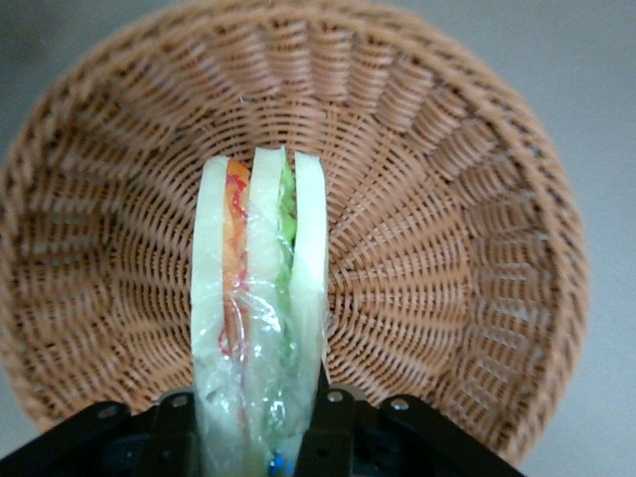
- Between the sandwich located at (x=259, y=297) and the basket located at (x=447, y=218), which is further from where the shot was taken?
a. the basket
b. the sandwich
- a
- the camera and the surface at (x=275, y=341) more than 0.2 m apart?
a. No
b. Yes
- a
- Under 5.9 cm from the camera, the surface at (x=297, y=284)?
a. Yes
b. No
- b
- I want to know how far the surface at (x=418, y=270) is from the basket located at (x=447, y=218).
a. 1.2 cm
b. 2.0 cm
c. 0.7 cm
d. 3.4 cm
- d
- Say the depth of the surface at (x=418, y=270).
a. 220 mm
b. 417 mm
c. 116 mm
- a
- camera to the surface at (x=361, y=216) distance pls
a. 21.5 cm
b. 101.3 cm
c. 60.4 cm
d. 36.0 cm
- a
